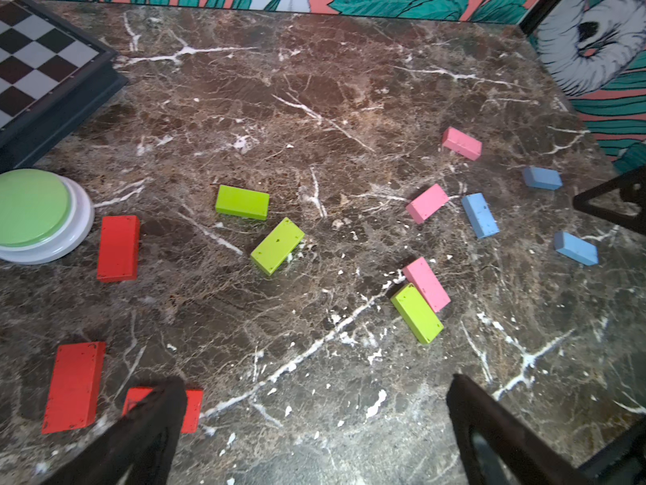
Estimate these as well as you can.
Query: Which one is farther, camera-wise: point <425, 47> or the round green-topped white button at <22, 209>? Reply in plain English.
Result: Point <425, 47> is deeper.
Query: Tell me the distance between the round green-topped white button at <22, 209> and point <124, 140>. Reply in plain English.
Result: Roughly 4.8 in.
Query: How much further away from here is point <342, 39> than point <177, 250>? Reply in plain English.
Result: That's about 7.3 in.
